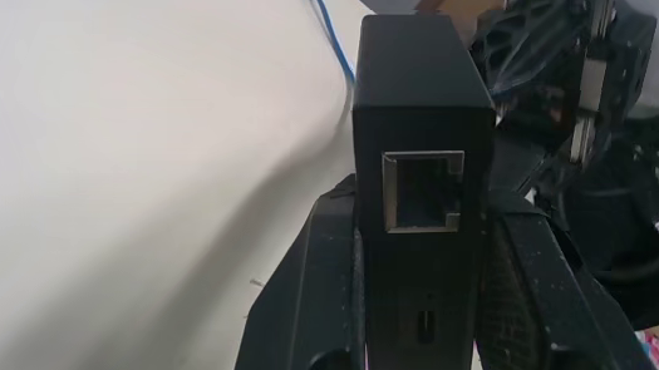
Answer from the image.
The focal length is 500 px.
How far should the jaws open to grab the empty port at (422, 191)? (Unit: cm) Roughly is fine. About 1 centimetre.
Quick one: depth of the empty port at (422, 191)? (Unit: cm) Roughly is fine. About 7 centimetres.
